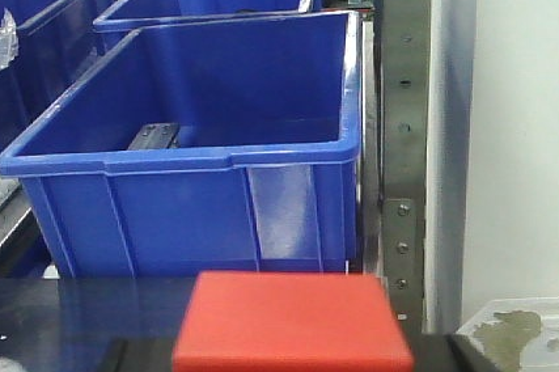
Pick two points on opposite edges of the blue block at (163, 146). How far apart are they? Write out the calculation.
Real size ≈ 34.6 cm
Endpoints: (2, 152), (358, 140)
Apparent size = √((358 - 2)² + (152 - 140)²) = 356 px
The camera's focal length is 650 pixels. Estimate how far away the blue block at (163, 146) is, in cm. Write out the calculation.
Depth = focal length × real size / apparent size = 650 × 34.6 / 356 = 63.2 cm
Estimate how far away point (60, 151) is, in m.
0.716
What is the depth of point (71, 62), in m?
1.239
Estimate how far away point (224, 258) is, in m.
0.655
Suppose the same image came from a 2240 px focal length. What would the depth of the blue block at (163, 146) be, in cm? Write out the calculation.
Depth = focal length × real size / apparent size = 2240 × 34.6 / 356 = 217.7 cm
